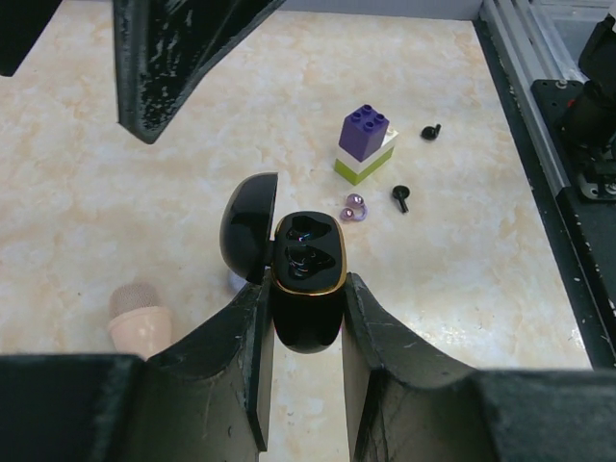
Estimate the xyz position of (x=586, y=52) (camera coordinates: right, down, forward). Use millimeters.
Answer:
(287, -184, 424)

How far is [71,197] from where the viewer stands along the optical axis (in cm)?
42.8

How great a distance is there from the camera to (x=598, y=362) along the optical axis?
369 millimetres

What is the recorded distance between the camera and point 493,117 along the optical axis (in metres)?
0.53

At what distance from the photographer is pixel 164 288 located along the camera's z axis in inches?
14.98

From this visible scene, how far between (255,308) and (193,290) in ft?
0.96

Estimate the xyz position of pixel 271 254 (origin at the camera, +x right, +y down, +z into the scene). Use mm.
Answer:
(-11, 7, 130)

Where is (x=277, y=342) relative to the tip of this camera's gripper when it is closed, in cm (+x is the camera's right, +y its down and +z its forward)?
(-2.6, 7.7, 21.0)

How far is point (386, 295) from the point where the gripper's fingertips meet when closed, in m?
0.25

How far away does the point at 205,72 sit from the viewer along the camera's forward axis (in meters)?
0.13

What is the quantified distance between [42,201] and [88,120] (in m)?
0.12

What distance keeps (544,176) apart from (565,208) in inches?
2.06

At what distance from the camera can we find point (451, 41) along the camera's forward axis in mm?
609

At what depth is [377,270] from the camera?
402 mm

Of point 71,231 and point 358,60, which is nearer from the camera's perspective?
point 71,231

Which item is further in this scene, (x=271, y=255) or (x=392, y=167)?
(x=392, y=167)

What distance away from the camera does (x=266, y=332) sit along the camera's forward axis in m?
0.10

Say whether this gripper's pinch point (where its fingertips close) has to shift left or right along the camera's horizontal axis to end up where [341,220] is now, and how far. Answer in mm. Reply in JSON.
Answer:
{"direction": "right", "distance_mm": 34}

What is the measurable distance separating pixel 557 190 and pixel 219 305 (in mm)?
397

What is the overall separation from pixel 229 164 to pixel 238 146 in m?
0.03

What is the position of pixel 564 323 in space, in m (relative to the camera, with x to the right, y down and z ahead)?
(0.237, 0.086, 0.382)

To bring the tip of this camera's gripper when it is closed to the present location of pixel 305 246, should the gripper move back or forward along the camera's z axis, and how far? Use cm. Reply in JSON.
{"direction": "back", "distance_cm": 2.0}

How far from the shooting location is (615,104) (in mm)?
430

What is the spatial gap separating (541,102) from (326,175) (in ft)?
1.01

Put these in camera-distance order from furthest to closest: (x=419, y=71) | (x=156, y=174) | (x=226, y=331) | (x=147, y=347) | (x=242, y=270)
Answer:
1. (x=419, y=71)
2. (x=156, y=174)
3. (x=147, y=347)
4. (x=242, y=270)
5. (x=226, y=331)

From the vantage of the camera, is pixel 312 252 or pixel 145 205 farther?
pixel 145 205

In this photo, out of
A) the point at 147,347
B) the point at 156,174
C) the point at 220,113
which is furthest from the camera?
the point at 220,113
